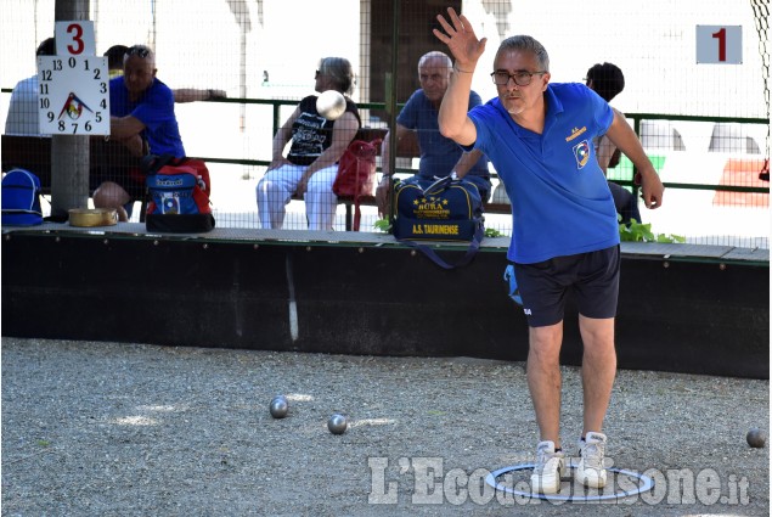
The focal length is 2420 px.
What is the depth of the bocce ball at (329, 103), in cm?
1707.7
